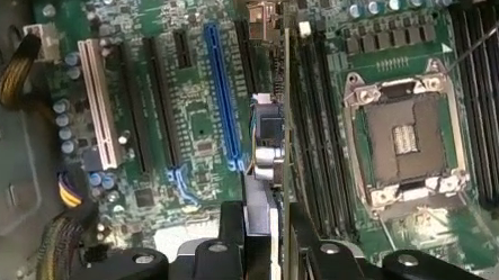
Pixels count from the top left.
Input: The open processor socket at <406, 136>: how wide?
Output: Approximately 7.7 cm
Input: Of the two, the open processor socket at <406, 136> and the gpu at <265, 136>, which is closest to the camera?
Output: The gpu
